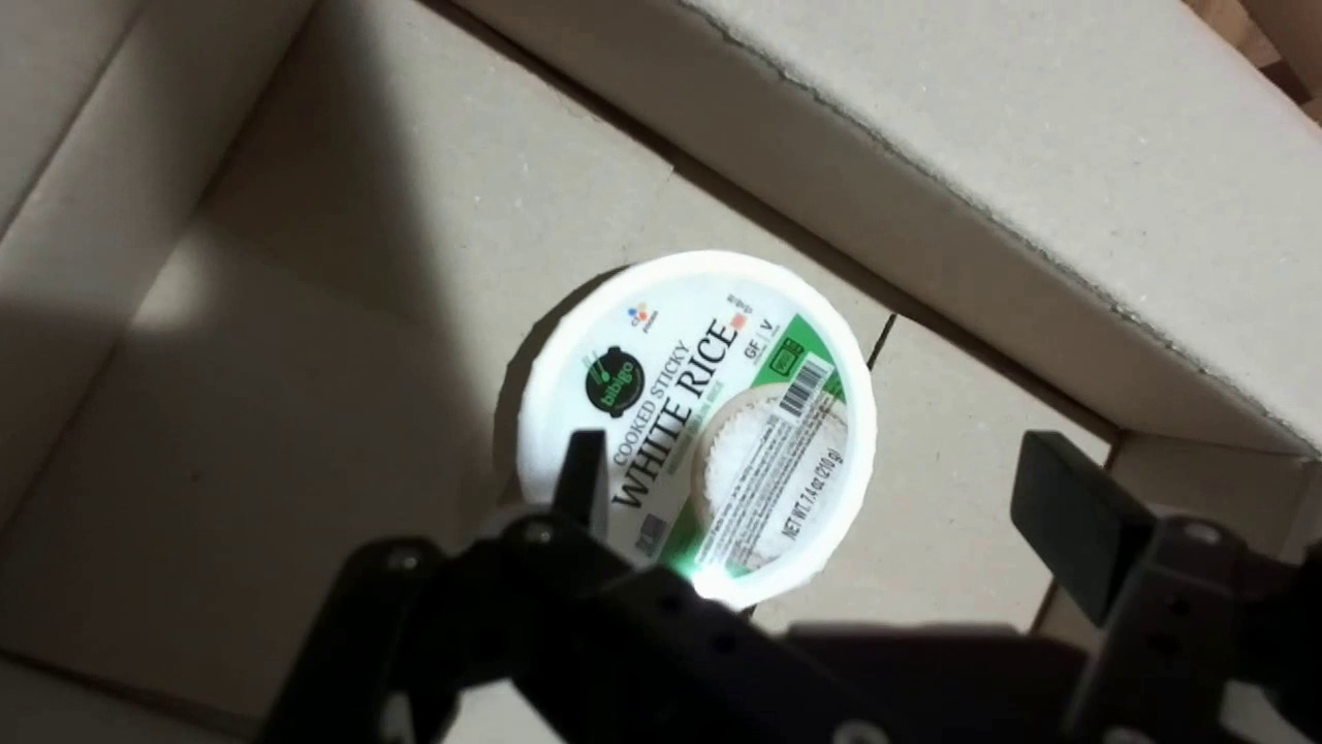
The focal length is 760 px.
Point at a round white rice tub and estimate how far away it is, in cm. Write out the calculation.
Location: (713, 414)
Endpoints: (538, 323), (862, 498)
Apparent span = sqrt((862 - 538)^2 + (498 - 323)^2) = 368 px
Physical span ≈ 14.3 cm
Depth = focal length * physical span / apparent span = 760 * 14.3 / 368 = 29.5 cm
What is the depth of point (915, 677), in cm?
8.8
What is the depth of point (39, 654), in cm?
24.4
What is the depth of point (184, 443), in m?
0.255
